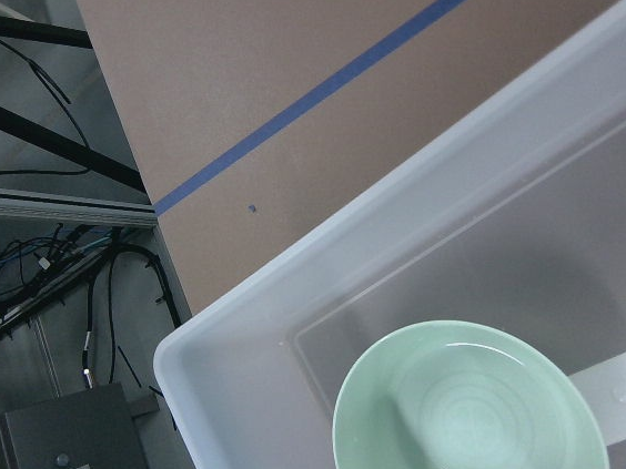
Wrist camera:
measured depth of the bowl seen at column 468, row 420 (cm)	27.0
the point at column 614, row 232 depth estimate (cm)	24.4
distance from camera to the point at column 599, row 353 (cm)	24.4
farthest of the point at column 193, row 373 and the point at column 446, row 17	point at column 446, row 17
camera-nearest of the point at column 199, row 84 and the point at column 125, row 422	point at column 199, row 84
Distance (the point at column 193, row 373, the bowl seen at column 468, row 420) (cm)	14.5
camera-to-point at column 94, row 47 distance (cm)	41.8
